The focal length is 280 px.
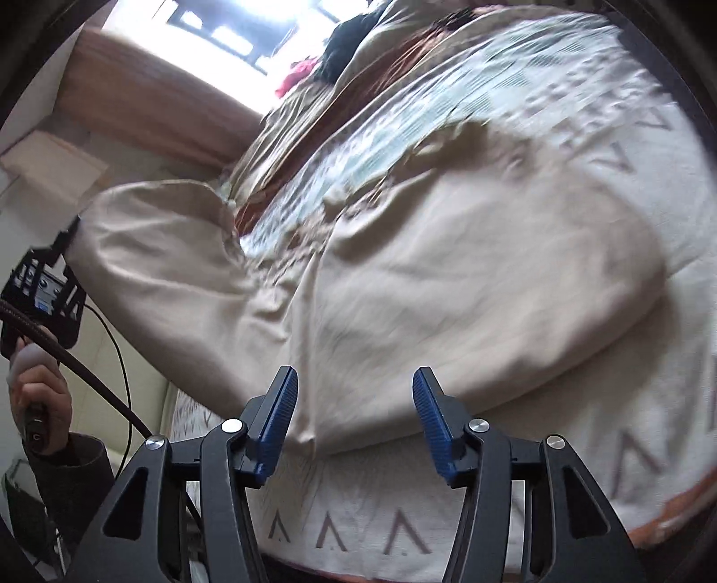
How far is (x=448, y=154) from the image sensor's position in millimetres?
302

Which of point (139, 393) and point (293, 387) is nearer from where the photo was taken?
point (293, 387)

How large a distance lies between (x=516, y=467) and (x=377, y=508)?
0.167m

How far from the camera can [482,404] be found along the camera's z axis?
0.566 feet

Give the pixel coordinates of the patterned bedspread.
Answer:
(649,425)

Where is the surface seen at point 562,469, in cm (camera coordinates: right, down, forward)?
(5.7, 4.6, 5.2)

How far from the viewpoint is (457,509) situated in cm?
14.1

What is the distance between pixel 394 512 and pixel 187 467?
0.173 m

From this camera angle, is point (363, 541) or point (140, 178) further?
point (140, 178)

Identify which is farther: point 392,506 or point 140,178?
point 140,178

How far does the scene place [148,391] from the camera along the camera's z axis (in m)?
0.870

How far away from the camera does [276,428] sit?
8.7 centimetres

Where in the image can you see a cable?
(107, 398)

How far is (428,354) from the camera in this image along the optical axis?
21.5 cm

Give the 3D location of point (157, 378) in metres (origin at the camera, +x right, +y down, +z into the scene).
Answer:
(-0.831, 0.311, 0.940)

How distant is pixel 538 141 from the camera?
0.209 metres

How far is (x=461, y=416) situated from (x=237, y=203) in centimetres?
140.0

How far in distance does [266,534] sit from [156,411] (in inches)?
37.21

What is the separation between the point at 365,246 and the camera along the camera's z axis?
349 millimetres
